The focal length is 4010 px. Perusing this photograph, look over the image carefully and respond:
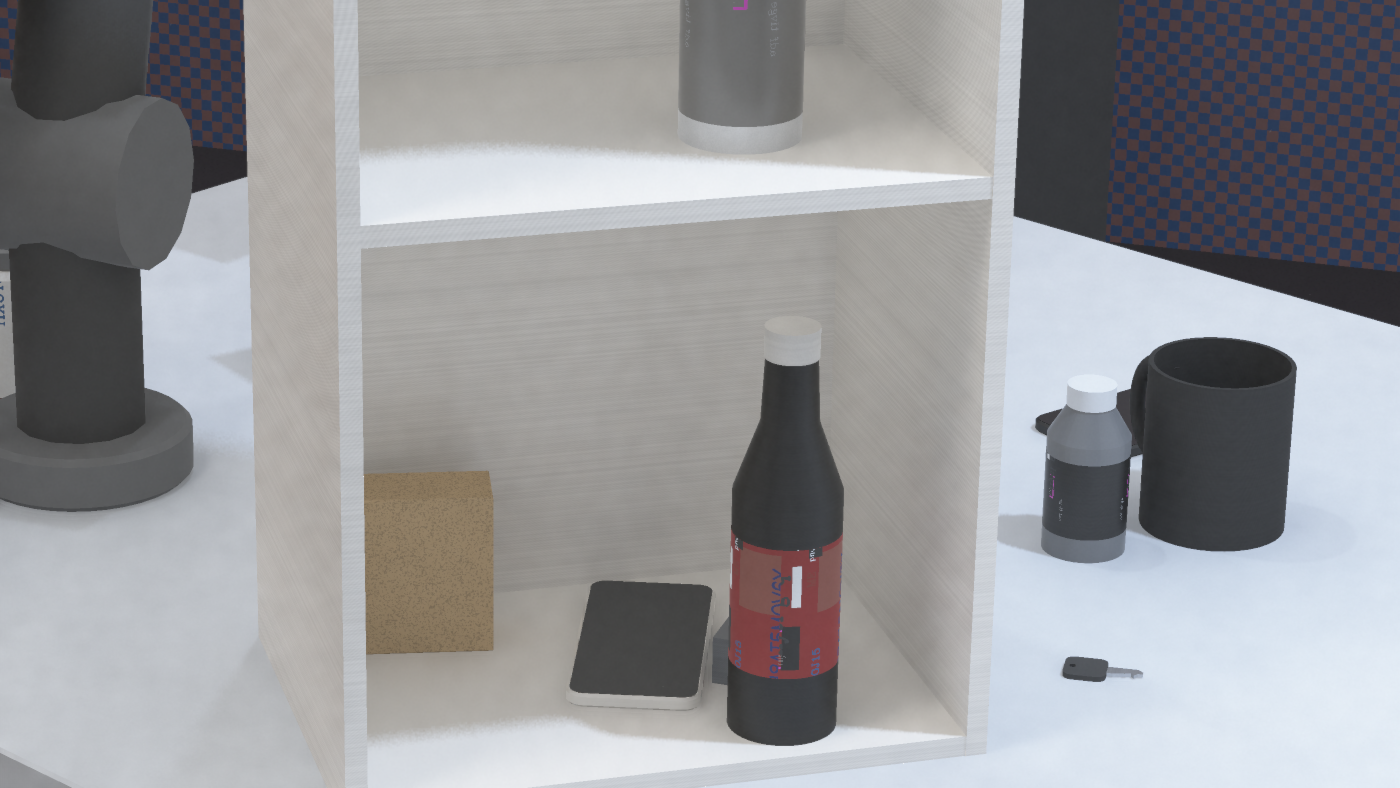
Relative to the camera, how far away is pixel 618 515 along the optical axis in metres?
2.35

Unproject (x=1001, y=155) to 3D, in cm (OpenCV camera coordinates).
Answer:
(15.5, -12.2, 205.9)

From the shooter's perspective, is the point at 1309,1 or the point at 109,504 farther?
the point at 1309,1

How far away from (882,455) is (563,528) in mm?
199

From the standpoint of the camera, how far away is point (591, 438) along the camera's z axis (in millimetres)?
2325

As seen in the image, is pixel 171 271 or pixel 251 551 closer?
pixel 251 551

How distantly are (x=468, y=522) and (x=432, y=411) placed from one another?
8.4 cm

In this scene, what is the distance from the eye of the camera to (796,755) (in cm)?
215.5

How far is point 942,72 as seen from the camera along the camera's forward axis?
2.12 metres

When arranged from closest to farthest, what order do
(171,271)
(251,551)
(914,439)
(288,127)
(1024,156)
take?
(288,127)
(914,439)
(251,551)
(171,271)
(1024,156)

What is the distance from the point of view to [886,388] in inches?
88.99

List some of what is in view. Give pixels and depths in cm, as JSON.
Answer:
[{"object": "key", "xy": [1094, 670], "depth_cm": 228.1}, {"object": "bottle", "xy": [786, 554], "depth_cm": 212.4}]

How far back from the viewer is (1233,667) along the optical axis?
2.30 meters

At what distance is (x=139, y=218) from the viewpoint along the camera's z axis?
2429 mm

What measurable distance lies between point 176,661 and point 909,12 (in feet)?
1.82

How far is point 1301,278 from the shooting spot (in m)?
5.16

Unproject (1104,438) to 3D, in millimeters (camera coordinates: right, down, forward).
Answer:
(242, 27, 2404)

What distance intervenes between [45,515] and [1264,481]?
0.75 metres
